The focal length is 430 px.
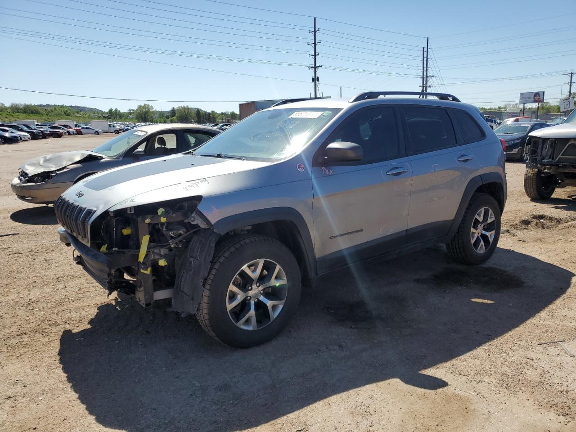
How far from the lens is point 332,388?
2859 millimetres

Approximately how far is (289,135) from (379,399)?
7.48ft

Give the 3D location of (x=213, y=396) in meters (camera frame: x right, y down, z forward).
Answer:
(-0.49, 1.18, 2.79)

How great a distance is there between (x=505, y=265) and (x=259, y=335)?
3457 millimetres

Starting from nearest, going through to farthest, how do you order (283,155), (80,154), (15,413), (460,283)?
(15,413), (283,155), (460,283), (80,154)

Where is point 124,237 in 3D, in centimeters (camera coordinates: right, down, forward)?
(-120, 16, 312)

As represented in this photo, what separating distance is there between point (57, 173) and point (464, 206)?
22.0 ft

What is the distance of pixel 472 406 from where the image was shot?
2.66 metres

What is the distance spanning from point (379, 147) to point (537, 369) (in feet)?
7.28

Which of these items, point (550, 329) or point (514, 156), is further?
point (514, 156)

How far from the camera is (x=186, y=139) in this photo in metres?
8.11

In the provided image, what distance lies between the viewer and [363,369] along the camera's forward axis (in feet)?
10.1

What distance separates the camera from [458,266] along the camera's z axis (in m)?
5.18

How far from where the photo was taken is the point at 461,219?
16.0 ft

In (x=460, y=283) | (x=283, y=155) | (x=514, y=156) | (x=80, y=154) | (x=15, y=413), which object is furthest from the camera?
(x=514, y=156)

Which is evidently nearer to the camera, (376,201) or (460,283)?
(376,201)

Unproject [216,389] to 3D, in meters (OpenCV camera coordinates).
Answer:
(-0.48, 1.16, 2.87)

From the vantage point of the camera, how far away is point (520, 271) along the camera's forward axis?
5012mm

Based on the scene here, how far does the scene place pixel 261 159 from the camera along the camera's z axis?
3637 mm

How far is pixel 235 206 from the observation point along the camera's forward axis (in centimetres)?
310

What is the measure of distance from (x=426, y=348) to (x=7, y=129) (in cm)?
4833

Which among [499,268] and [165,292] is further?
[499,268]

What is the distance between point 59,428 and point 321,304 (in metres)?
2.38
